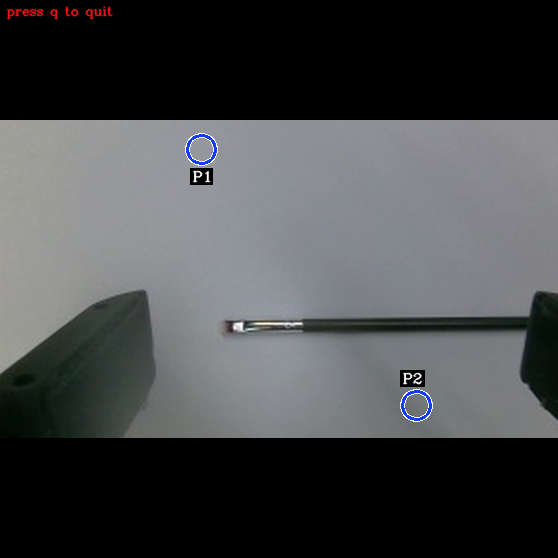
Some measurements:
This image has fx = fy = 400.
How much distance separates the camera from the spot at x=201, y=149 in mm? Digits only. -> 210
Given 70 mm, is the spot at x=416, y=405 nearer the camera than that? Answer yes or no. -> No.
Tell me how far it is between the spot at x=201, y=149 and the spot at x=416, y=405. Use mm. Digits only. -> 161
